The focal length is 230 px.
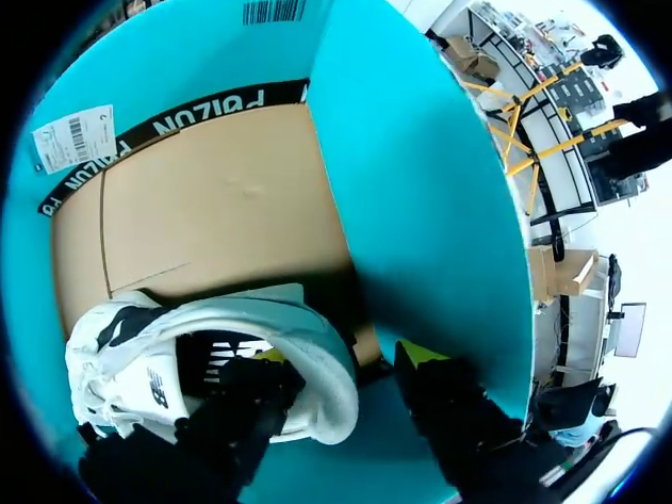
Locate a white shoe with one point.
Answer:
(121, 369)

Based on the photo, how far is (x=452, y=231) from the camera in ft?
0.262

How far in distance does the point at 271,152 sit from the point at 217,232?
0.281 feet

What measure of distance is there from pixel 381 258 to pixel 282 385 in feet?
0.322

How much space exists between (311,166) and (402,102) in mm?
125

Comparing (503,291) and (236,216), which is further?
(236,216)

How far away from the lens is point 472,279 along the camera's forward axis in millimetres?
75

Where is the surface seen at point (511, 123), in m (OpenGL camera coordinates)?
(1.421, 1.094, -1.185)

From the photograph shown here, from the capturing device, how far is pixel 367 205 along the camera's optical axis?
142mm

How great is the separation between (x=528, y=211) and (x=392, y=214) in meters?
2.136

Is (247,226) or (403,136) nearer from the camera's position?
(403,136)

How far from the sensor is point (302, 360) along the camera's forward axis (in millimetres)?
72

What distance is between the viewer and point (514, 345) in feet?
0.188

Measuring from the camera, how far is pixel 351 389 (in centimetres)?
7.0

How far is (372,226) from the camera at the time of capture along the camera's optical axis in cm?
14.4

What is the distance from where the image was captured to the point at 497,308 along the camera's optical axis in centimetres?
6.5

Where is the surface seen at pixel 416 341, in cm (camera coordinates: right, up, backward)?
(5.0, -5.6, -12.5)

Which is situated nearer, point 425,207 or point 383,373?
point 425,207

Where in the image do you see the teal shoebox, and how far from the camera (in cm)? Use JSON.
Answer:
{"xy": [421, 188], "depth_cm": 9.0}
